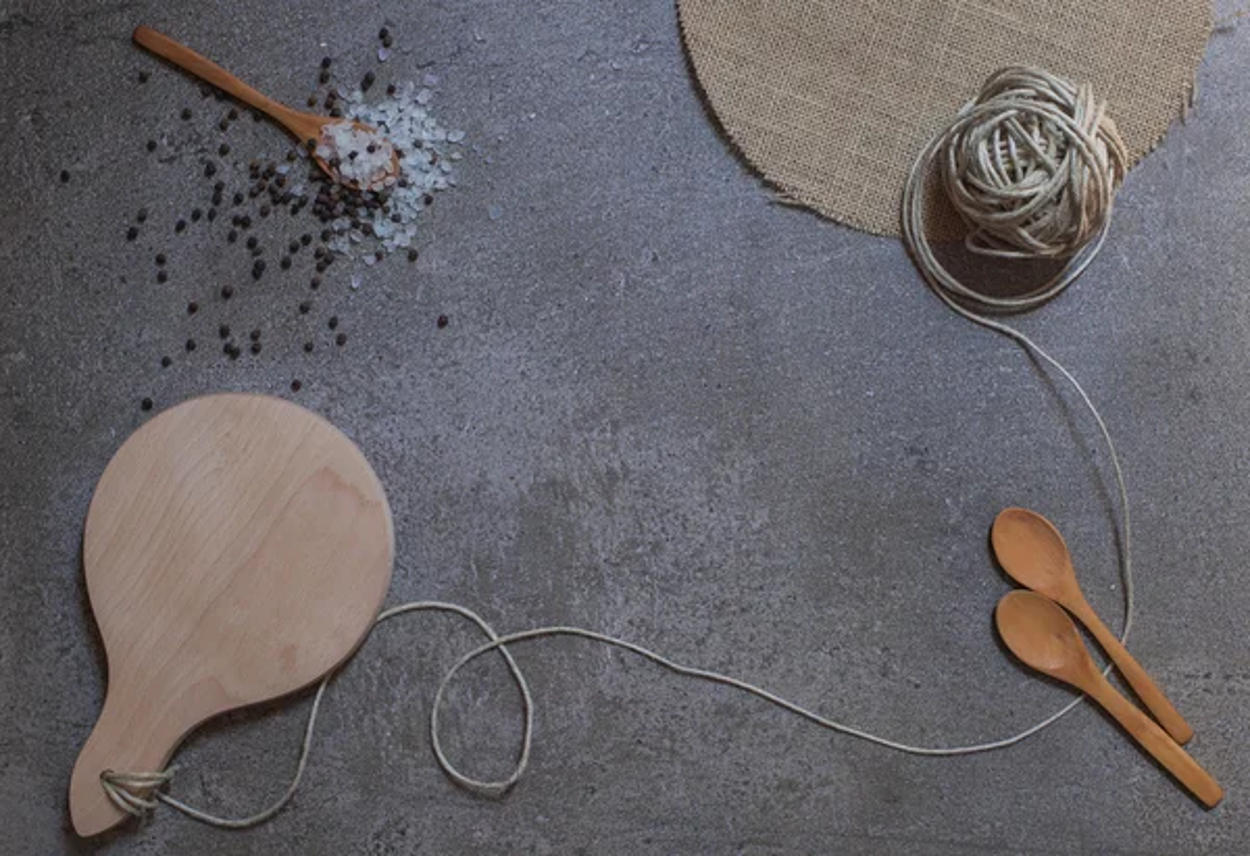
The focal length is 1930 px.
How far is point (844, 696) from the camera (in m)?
0.823
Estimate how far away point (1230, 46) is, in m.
0.849
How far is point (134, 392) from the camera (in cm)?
83.0
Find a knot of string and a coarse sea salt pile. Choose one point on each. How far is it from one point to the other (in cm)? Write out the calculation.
Knot of string: pixel (1021, 182), depth ≈ 78.2 cm
Coarse sea salt pile: pixel (371, 169), depth ≈ 83.1 cm
Offset across the image ≈ 27.1 cm
Depth offset = 83.1 − 78.2 = 4.9 cm
Total distance = √(offset across the image² + depth offset²) = √(27.1² + 4.9²) = 27.5 cm
